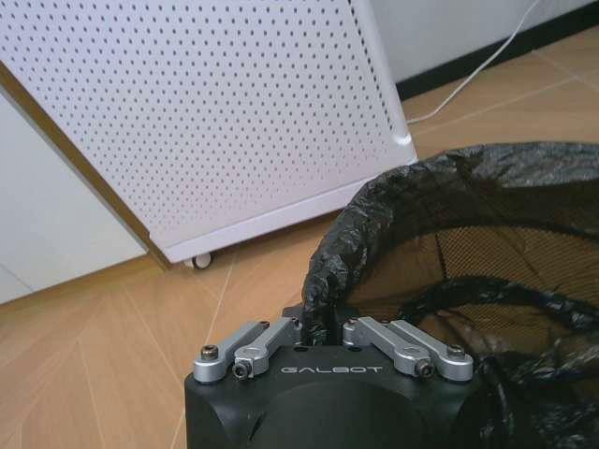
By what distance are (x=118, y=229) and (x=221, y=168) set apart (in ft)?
1.083

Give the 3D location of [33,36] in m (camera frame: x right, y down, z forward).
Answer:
(-0.406, -0.297, 0.555)

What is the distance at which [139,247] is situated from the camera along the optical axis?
0.865 metres

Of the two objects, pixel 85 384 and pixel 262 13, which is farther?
pixel 85 384

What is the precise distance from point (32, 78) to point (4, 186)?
316mm

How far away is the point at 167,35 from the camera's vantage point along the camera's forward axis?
53.8 cm

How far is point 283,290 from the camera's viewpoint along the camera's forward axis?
26.31 inches

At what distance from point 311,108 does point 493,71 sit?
65.5 centimetres

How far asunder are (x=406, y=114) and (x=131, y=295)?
33.49 inches

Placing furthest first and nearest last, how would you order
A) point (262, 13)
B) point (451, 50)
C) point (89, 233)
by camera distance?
1. point (451, 50)
2. point (89, 233)
3. point (262, 13)

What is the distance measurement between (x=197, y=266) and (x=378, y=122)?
506 mm

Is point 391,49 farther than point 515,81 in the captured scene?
Yes

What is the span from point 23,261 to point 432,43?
1.212 meters

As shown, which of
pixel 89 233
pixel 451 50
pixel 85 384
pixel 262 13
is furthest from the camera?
pixel 451 50

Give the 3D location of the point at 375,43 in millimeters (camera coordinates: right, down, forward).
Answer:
(111, -277, 539)

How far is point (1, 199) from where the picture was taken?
2.656 ft

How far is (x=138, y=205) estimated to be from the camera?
2.413ft

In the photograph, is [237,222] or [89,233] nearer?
[237,222]

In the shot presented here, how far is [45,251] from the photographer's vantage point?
89.7 centimetres

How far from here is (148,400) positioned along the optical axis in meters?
0.604

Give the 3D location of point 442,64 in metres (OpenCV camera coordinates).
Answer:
(0.391, -0.462, 1.011)

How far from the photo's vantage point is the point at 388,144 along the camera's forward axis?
618 mm

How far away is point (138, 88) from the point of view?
0.591 metres
